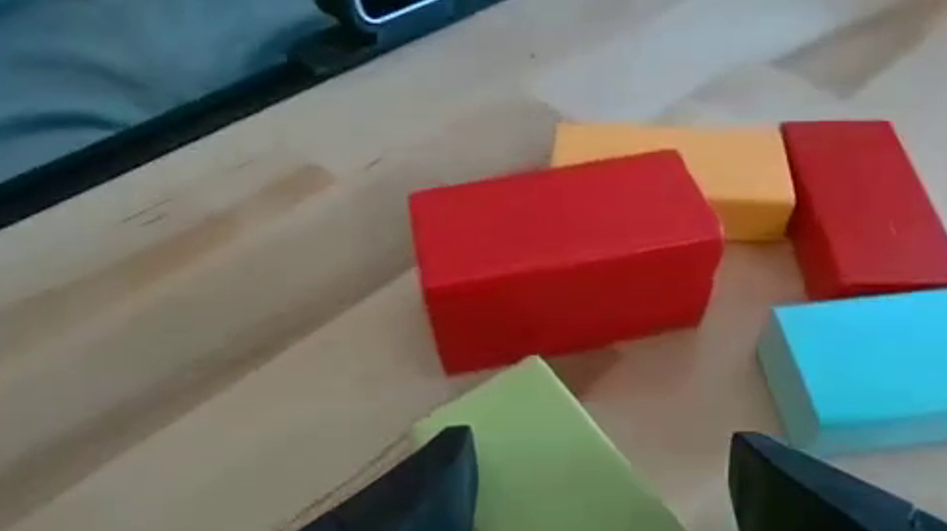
the light blue block located at (938, 364) left-right offset from the jaws = Right: 2.3 inches.
left or right from the gripper to the orange block located at (742, 176) = Right.
jaw tips to the orange block located at (742, 176) forward along the gripper's pointing direction = 2.2 inches.
the red block located at (563, 254) approach depth from fingertips = 0.7 inches.
camera depth of the green block located at (584, 522) = 3.9 inches.
fingertip line-up move for the red block located at (563, 254) = Left: 0.3 inches / up: 1.2 inches.
the green block located at (584, 522) offset from gripper (L/R) = Left: 0.2 inches.
Cam view up-or-down from the tool axis for the light blue block located at (938, 364) = Up.
